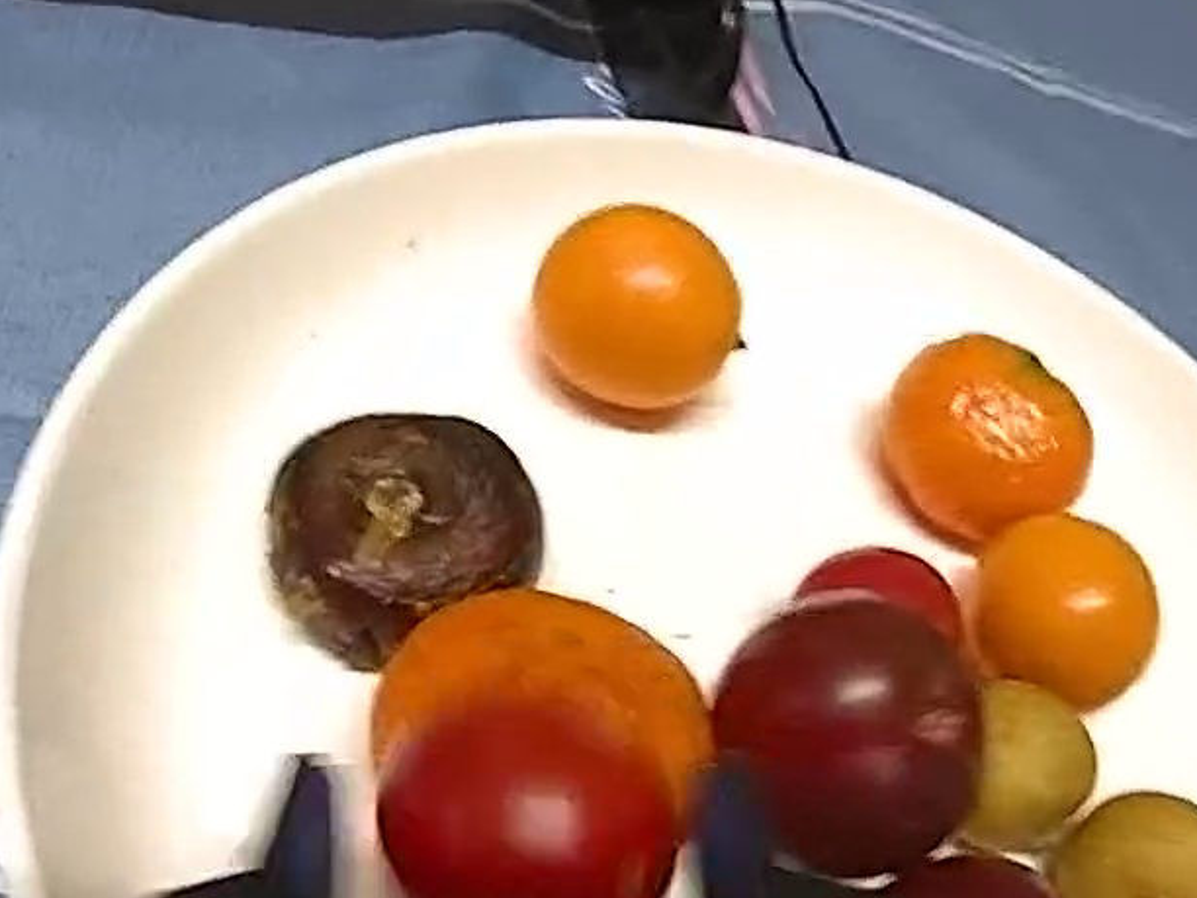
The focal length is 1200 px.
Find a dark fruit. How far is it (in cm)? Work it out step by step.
Pixel: (394, 519)
Opposite edges: (276, 589), (514, 454)
Span in pixels = √((514 - 276)² + (589 - 454)²) = 274 px
True span ≈ 4.1 cm
Distance = focal length · true span / span in pixels = 1200 · 4.1 / 274 = 18.0 cm
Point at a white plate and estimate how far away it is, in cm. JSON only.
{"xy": [143, 687], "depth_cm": 16.2}
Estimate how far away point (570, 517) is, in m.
0.213
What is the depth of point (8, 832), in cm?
12.4
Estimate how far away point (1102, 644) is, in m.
0.182
